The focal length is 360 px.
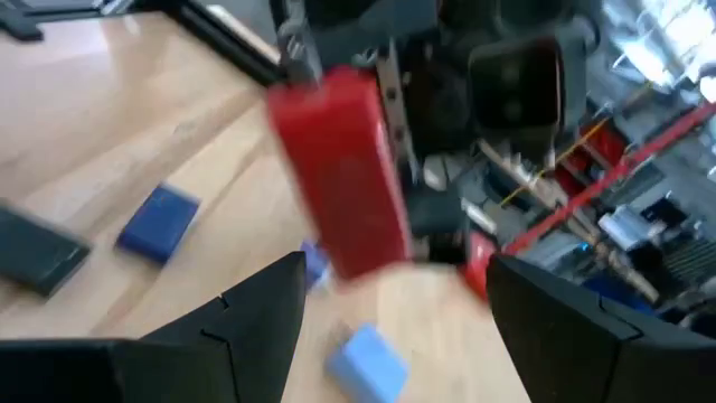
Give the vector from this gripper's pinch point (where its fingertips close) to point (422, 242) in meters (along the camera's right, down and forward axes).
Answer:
(0.023, 0.002, 0.085)

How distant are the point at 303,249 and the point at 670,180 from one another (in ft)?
18.828

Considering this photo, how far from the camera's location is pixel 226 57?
1.737ft

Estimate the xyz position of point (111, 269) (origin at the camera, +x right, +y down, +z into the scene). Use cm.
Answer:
(-16.1, 4.2, 23.2)

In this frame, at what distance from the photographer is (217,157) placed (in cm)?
37.2

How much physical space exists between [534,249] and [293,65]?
3714 millimetres

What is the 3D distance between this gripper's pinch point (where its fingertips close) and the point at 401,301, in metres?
0.316

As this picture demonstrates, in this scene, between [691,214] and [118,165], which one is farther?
[691,214]

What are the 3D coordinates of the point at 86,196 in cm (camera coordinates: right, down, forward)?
(-19.3, -0.6, 25.2)

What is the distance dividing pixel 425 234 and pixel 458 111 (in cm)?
6.9

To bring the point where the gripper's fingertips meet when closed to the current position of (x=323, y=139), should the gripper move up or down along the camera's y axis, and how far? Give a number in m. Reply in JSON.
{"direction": "up", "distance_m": 0.037}

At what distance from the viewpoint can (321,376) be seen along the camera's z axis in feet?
0.914

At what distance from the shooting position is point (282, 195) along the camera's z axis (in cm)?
40.0

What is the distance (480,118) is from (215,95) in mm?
367

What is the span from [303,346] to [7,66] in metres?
0.320

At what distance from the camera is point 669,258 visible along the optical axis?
4.240 m

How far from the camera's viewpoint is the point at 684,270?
13.584 feet

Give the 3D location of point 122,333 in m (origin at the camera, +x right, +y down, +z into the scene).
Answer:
(-0.142, 0.077, 0.214)

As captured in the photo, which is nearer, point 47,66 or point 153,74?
point 47,66

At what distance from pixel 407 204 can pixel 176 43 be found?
448 millimetres

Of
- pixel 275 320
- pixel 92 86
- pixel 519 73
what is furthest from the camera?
pixel 92 86

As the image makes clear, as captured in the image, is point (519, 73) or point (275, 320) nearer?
point (275, 320)

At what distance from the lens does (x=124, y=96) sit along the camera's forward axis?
34.3 cm

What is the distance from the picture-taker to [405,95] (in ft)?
0.632

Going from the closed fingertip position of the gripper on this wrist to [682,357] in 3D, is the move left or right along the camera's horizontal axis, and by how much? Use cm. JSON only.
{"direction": "right", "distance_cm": 3.3}

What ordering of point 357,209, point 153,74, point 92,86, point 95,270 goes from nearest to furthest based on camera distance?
point 357,209 < point 95,270 < point 92,86 < point 153,74

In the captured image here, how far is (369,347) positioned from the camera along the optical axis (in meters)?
0.296
